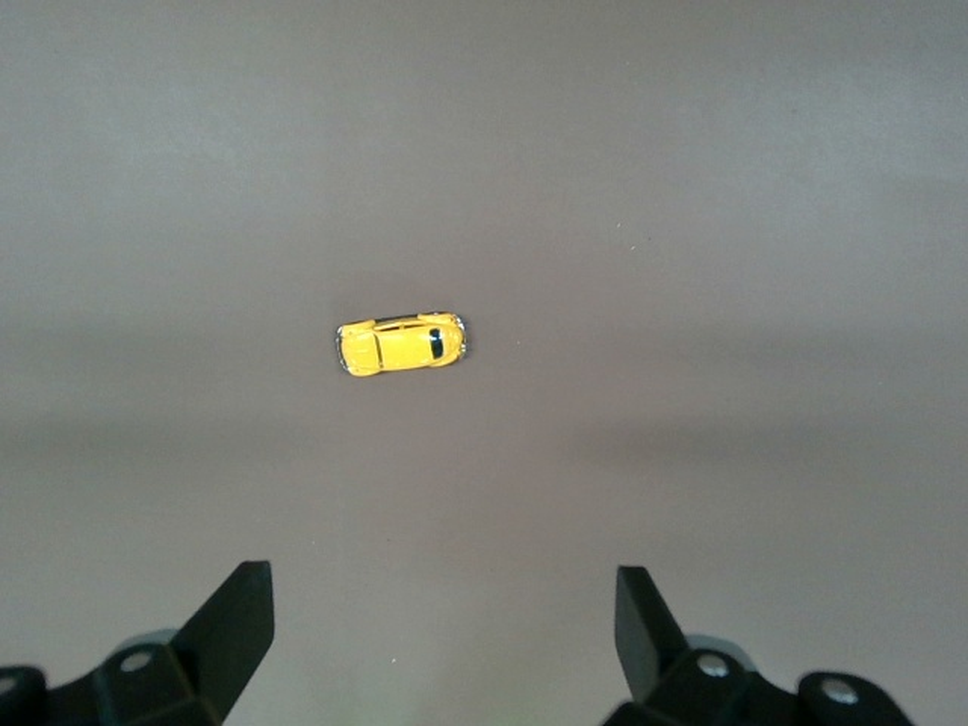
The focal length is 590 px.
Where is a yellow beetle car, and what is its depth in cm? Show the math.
Pixel: (428, 339)
Opposite edges: (338, 351), (464, 335)
Apparent size = √((464 − 338)² + (351 − 335)²) = 127 px
True size ≈ 10.9 cm
Distance from the camera = focal length × true size / apparent size = 590 × 10.9 / 127 = 50.6 cm
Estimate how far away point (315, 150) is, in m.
0.482
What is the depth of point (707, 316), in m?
0.511
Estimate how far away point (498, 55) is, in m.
0.461
